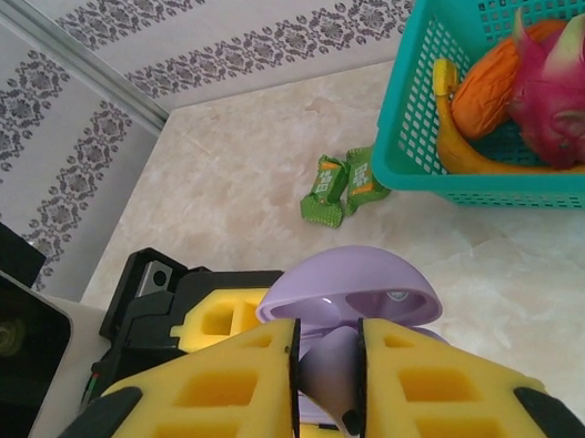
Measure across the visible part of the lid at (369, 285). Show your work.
True span ≈ 4.1 cm
Endpoints: (266, 293), (428, 282)
Apparent span = √((428 − 266)² + (293 − 282)²) = 162 px
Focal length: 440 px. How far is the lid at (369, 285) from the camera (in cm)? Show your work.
Distance = focal length × true span ÷ apparent span = 440 × 4.1 ÷ 162 = 11.1 cm
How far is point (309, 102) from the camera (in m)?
0.635
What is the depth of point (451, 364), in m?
0.070
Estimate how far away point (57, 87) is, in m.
0.727
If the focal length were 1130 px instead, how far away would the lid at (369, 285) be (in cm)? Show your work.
Distance = focal length × true span ÷ apparent span = 1130 × 4.1 ÷ 162 = 28.6 cm
